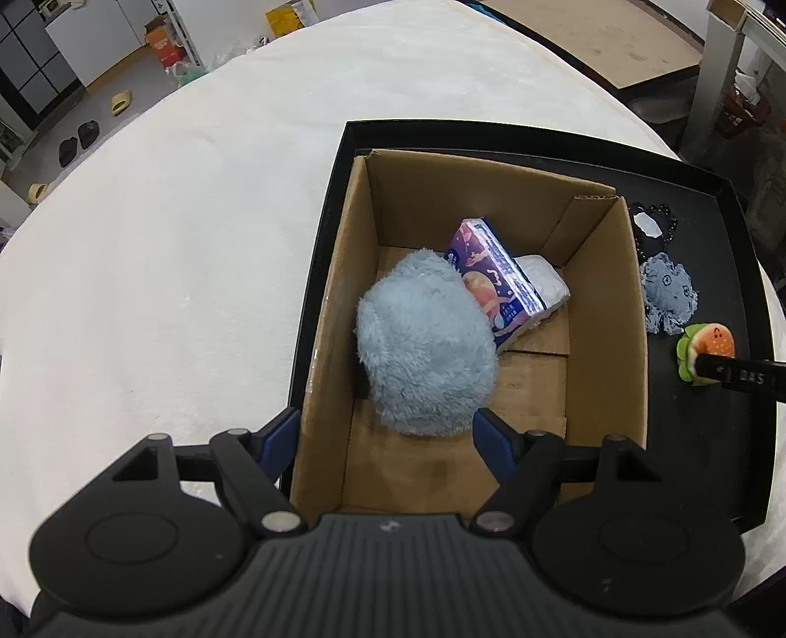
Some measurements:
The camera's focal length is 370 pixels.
Operator: Placing a thin print of this photo face down on a lightbox and looking down through the paper, which side would the cardboard box at (574, 377) appear on: left or right?
Robot: Left.
Operator: Would turning the camera to the left make the cardboard box at (574, 377) drift toward the edge of the frame?
Robot: Yes.
